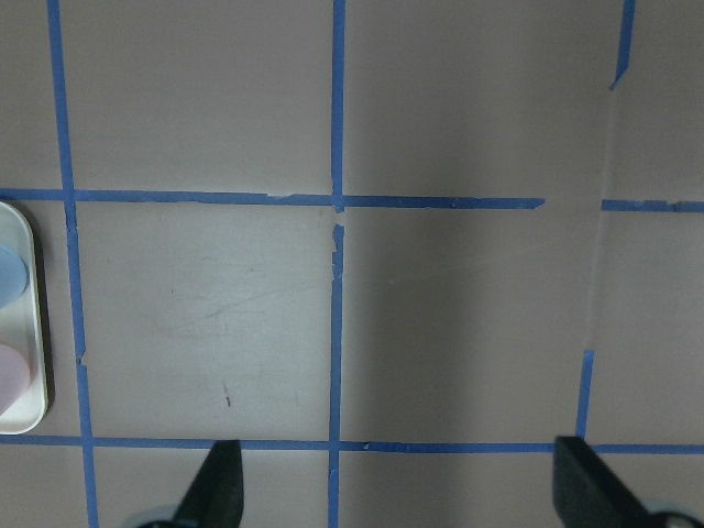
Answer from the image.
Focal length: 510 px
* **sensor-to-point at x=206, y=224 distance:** 46.4 cm.
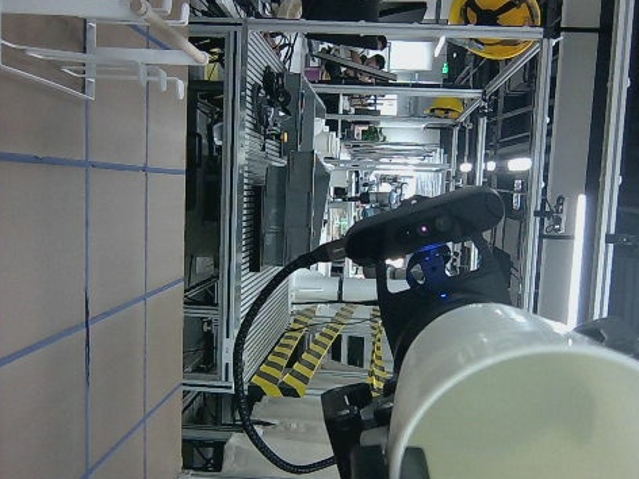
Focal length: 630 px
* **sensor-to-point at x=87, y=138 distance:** 94.2 cm.
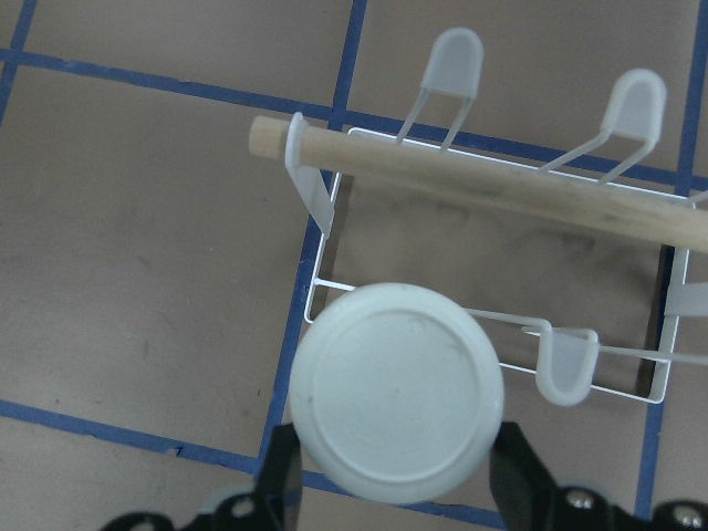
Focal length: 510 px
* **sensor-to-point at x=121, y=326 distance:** 34.4 cm.
